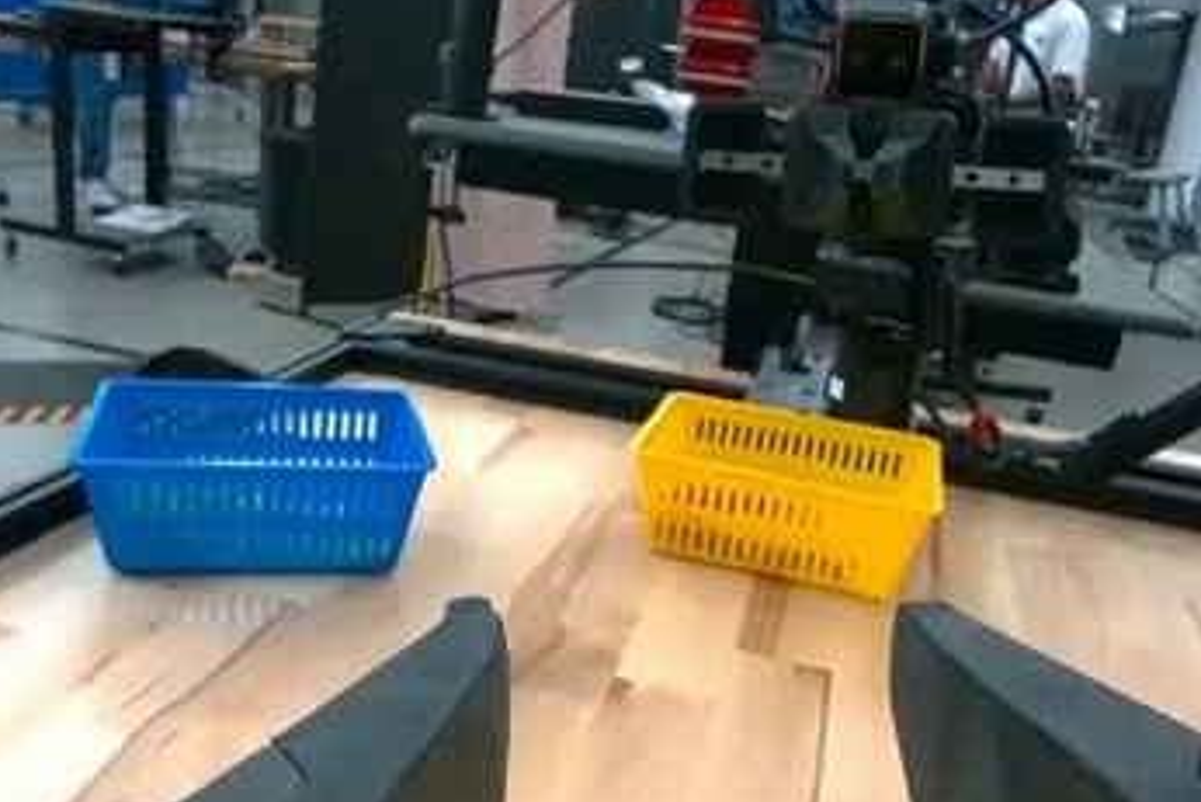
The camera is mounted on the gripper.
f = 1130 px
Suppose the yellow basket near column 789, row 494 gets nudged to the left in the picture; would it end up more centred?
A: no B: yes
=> B
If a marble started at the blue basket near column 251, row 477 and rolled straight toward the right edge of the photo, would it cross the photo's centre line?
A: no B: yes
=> B
